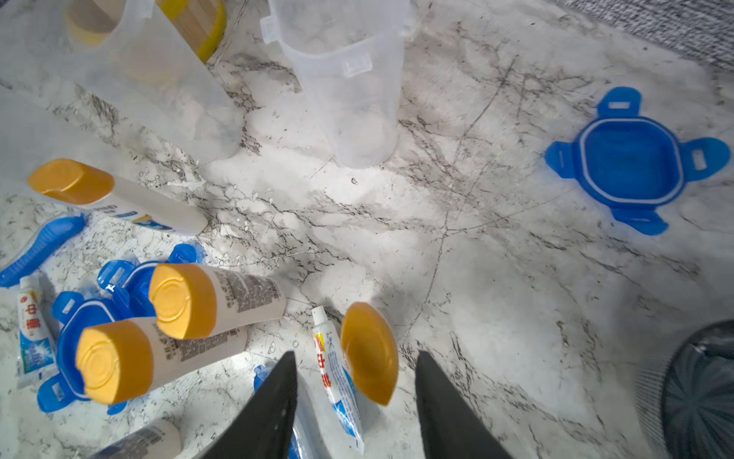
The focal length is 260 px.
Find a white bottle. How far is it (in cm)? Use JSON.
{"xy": [67, 180], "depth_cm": 16.1}
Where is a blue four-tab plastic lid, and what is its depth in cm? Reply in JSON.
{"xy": [625, 158], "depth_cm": 23.0}
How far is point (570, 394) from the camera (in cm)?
20.0
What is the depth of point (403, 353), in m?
0.22
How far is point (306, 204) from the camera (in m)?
0.27
